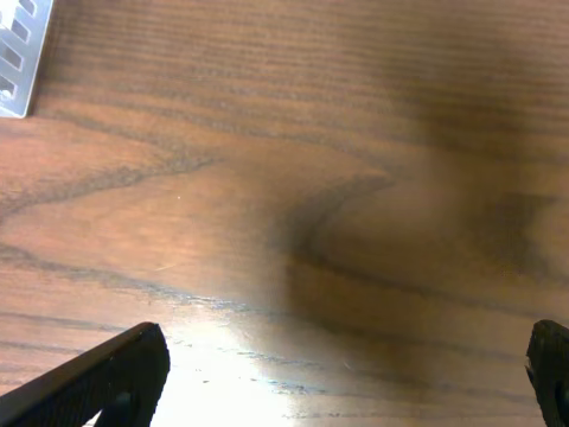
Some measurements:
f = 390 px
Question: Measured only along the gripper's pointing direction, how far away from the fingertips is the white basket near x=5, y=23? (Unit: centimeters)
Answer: 10.7

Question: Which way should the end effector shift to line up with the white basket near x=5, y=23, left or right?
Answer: left

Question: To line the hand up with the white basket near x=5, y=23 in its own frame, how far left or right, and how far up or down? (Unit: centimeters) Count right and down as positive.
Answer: [-14.2, -7.7]

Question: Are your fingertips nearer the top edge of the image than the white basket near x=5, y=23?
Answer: no

